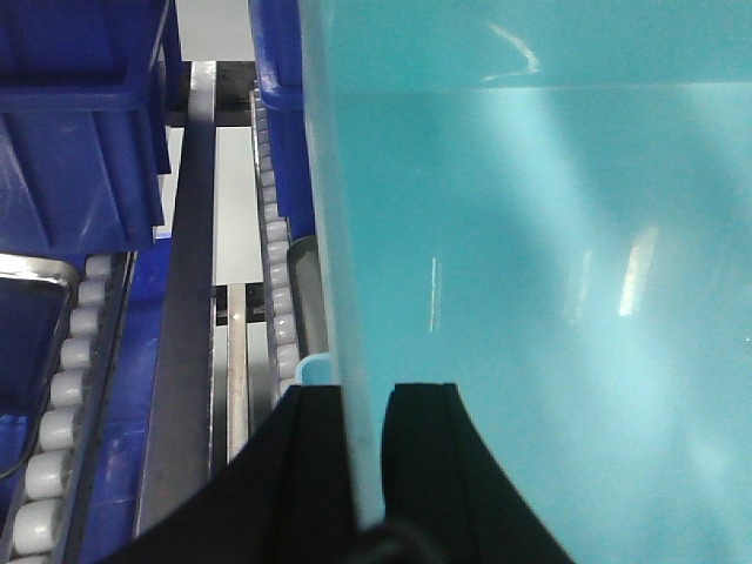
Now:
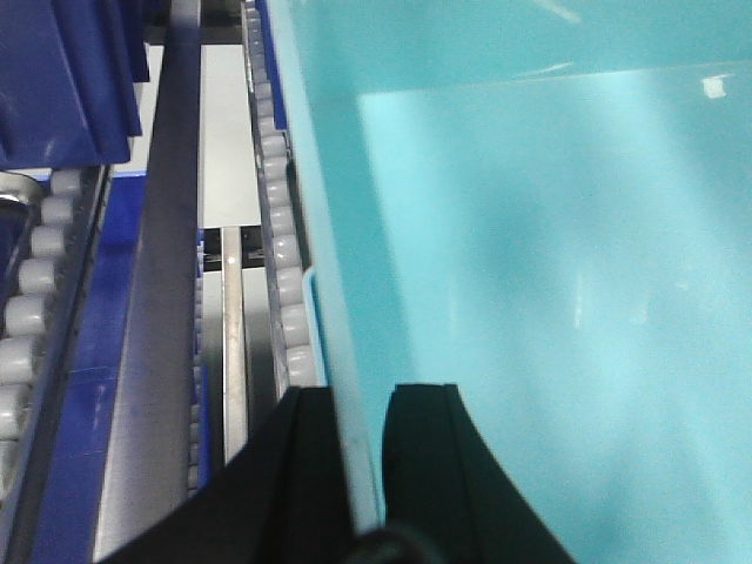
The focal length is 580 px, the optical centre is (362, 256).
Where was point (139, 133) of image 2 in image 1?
[162, 223]
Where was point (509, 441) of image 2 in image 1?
hidden
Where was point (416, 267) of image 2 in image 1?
hidden
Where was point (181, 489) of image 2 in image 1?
hidden
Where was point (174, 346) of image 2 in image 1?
[194, 425]
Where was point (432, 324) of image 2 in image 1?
hidden
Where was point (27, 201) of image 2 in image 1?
[65, 284]
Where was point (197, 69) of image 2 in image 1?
[215, 155]
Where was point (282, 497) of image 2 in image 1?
on the gripper
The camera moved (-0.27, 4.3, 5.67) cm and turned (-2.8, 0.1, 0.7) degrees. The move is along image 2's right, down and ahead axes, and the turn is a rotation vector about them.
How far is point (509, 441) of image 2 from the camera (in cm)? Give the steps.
In image 1: hidden, so can't triangulate
Depth by eye ≈ 19.3 cm
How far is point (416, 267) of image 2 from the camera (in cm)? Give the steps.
In image 1: hidden, so can't triangulate
Depth by eye ≈ 21.1 cm
